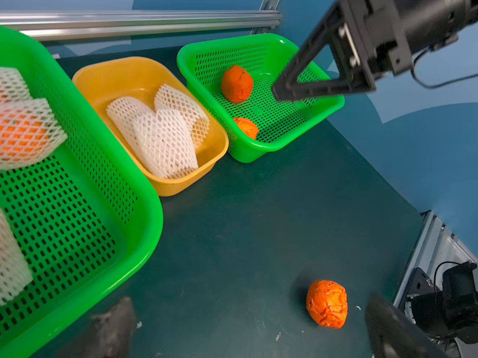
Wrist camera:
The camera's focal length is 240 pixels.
**Quick check: width of the orange at 327,297?**
Approx. 0.059 m.

**Estimate the camera's range to the orange at 327,297.**
Approx. 0.346 m.

**How far back from the lens is the perforated green plastic basket at 262,53?**
Approx. 0.612 m.

**I'd like to know the distance between the perforated green plastic basket at 262,53 and the orange at 327,297.**
Approx. 0.514 m.

